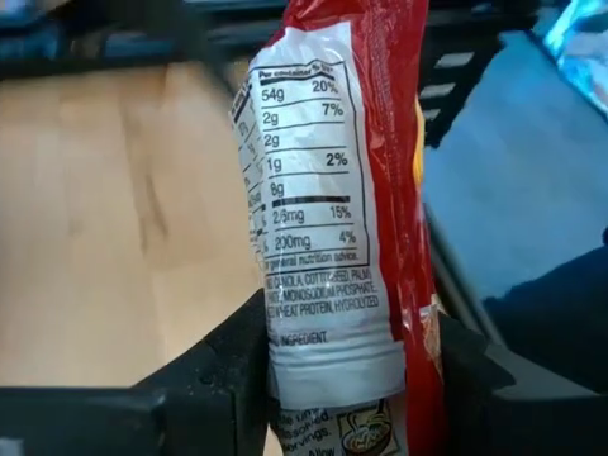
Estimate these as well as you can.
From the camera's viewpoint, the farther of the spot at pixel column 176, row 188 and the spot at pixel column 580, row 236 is the spot at pixel column 580, row 236.
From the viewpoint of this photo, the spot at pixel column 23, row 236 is 26.7 centimeters away.
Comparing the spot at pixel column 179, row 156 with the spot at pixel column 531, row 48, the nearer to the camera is the spot at pixel column 179, row 156.
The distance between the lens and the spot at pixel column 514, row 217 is 146.1 centimeters.
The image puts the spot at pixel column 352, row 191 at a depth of 7.1 centimeters.
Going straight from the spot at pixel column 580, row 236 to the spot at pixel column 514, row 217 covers 23.7 centimeters.
